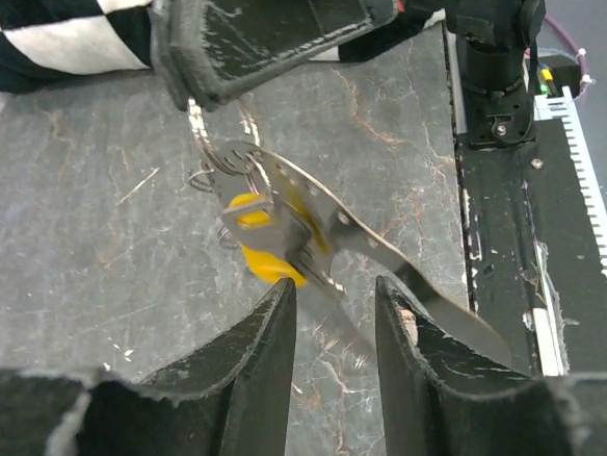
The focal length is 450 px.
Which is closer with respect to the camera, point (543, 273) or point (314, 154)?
point (543, 273)

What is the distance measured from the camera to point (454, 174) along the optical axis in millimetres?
465

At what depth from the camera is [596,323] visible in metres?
0.349

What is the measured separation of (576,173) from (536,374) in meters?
0.207

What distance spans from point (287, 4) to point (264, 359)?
100mm

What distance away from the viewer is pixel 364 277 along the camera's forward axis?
0.431 meters

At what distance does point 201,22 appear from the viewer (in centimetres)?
9.5

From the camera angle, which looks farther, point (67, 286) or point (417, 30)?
point (417, 30)

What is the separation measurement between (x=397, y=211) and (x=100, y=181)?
1.286ft

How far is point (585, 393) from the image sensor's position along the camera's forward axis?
3.1 cm

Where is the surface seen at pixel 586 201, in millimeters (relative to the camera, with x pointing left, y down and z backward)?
(-271, -25, -408)

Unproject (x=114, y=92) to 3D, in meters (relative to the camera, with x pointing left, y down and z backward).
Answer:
(0.287, -0.207, -0.710)

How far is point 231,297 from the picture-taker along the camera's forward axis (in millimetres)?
459

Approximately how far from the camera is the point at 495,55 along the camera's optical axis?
0.450 metres

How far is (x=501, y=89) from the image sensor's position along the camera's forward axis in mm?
482

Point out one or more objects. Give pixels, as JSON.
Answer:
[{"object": "keyring", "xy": [360, 241]}]

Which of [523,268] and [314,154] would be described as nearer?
[523,268]

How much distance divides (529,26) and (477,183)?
15.3 cm
